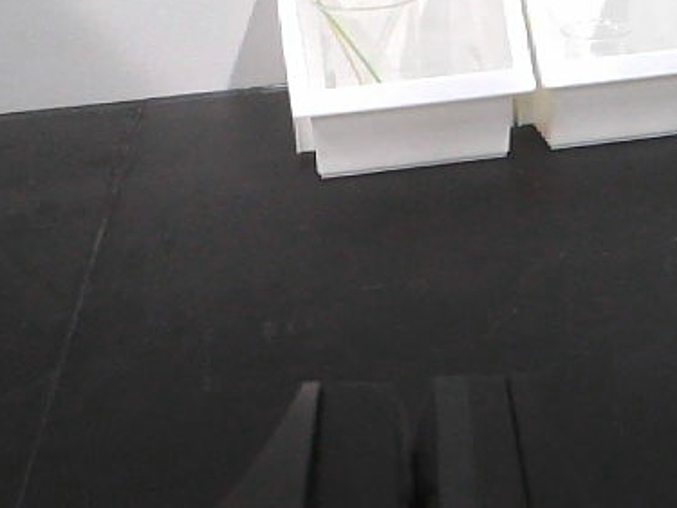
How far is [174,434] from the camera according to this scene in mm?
391

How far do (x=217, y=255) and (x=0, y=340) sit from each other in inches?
4.78

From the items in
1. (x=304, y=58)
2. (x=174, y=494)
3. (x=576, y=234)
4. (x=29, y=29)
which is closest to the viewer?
(x=174, y=494)

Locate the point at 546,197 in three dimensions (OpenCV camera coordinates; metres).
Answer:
(0.129, -0.035, 0.544)

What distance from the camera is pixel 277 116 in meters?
0.71

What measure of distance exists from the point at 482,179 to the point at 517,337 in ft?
0.58

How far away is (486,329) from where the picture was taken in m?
0.43

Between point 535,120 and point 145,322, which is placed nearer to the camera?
point 145,322

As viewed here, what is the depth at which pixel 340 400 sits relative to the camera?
110mm

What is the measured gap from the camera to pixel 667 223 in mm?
502

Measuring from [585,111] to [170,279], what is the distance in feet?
0.96

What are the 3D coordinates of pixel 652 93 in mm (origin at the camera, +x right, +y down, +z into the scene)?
(211, -108, 582)

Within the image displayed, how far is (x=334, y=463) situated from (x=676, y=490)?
27.3cm

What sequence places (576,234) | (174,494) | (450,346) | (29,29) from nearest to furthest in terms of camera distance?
1. (174,494)
2. (450,346)
3. (576,234)
4. (29,29)

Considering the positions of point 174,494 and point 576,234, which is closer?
point 174,494

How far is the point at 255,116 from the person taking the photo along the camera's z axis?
2.356 feet

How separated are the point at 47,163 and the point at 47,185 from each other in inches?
1.56

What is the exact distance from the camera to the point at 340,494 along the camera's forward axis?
9.2 centimetres

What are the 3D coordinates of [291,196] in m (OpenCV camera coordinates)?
(-0.030, -0.038, 0.583)

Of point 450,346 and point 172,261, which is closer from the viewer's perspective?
point 450,346

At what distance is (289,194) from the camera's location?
0.59 m

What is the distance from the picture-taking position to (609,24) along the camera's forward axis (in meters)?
0.76

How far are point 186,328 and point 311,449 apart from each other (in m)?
0.37
